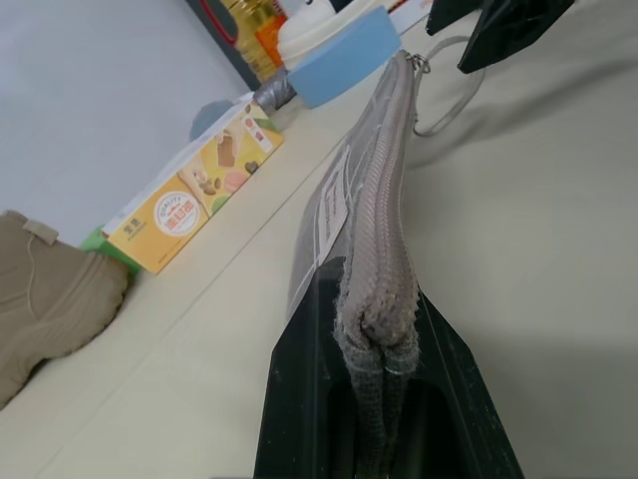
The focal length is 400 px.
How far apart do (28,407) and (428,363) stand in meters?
0.429

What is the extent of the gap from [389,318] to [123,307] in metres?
0.400

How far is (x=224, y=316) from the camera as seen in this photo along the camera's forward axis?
259mm

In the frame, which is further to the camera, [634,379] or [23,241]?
[23,241]

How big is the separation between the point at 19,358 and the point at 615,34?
0.524 metres

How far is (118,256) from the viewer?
41.6cm

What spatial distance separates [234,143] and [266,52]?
273 mm

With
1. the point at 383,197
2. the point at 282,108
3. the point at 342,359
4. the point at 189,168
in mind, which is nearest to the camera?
the point at 342,359

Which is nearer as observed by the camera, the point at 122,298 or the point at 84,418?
the point at 84,418

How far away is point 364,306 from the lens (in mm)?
62

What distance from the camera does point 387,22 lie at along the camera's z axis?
462 mm

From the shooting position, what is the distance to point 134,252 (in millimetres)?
390

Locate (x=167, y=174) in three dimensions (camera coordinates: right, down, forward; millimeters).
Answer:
(-157, -71, 412)

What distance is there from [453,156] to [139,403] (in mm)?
242

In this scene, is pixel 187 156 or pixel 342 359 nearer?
pixel 342 359

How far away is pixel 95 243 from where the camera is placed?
0.459m

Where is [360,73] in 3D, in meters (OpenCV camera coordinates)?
(0.050, -0.198, 0.463)

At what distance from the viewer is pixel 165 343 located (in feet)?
0.923

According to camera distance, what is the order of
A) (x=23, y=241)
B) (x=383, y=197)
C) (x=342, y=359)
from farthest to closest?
(x=23, y=241)
(x=383, y=197)
(x=342, y=359)

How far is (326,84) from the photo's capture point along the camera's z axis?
1.545 feet

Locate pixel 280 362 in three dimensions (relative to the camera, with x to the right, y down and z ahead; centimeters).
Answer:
(-0.6, 2.0, 6.6)

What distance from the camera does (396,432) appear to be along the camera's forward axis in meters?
0.063

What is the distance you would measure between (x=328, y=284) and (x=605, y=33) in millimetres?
248
